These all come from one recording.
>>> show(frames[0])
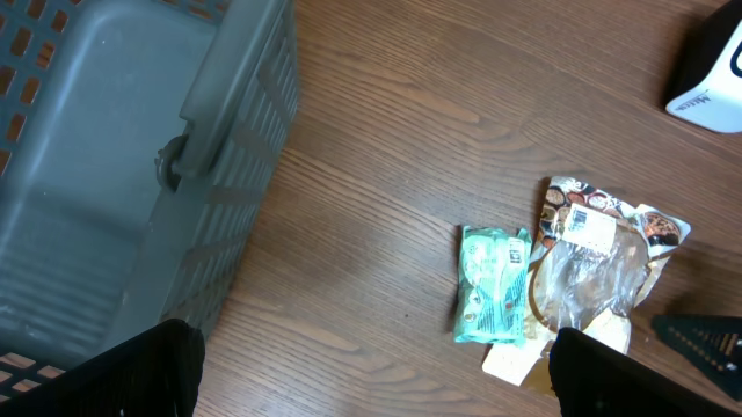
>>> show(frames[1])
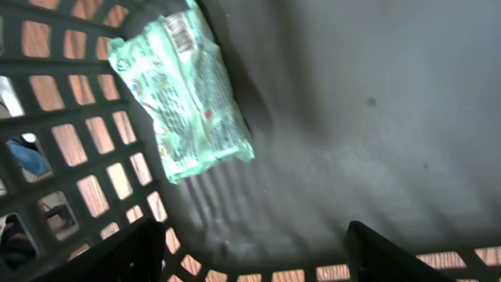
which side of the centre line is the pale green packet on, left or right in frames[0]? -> right
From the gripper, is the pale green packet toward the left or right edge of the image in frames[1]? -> left
